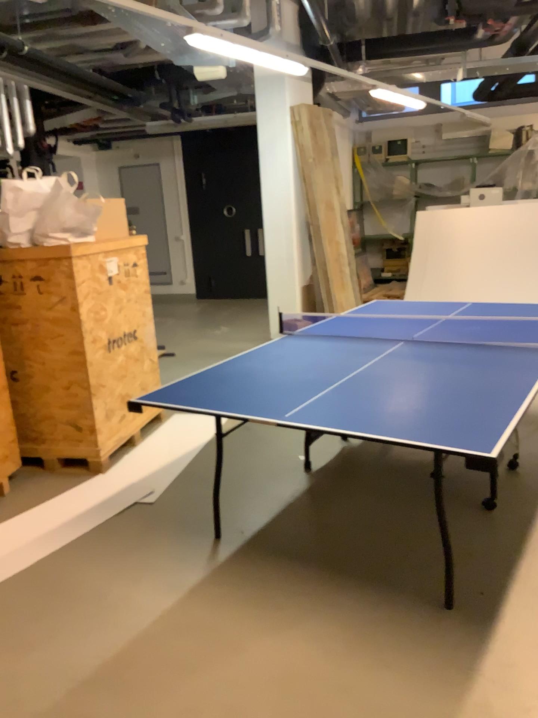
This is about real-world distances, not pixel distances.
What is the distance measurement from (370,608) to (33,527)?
5.71 feet

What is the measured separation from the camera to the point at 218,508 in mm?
3113

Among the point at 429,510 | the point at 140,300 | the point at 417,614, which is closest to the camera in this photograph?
the point at 417,614

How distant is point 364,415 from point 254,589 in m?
0.87

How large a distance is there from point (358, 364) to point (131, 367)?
72.7 inches

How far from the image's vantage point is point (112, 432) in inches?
152

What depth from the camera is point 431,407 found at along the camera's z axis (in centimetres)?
222

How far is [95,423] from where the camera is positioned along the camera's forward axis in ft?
12.0

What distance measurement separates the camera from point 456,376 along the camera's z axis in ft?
8.43

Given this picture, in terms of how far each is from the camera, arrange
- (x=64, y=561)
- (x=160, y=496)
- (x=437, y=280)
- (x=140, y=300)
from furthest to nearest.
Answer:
1. (x=437, y=280)
2. (x=140, y=300)
3. (x=160, y=496)
4. (x=64, y=561)

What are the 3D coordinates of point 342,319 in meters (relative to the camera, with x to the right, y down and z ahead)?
(0.46, -0.19, 3.71)

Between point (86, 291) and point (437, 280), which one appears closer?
point (86, 291)

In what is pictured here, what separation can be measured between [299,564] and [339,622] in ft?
1.33

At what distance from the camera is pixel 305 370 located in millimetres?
2805

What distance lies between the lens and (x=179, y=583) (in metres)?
2.51

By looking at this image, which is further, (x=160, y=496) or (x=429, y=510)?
(x=160, y=496)

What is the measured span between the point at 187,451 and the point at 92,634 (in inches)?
66.3

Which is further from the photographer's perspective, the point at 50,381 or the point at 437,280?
the point at 437,280

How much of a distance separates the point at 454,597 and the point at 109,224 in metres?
2.98

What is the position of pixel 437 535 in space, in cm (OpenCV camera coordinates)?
(74, 81, 264)

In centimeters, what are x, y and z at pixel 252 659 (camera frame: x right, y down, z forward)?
(-5, 106, 207)

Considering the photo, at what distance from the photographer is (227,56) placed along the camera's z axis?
443 centimetres

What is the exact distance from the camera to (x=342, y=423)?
6.91ft
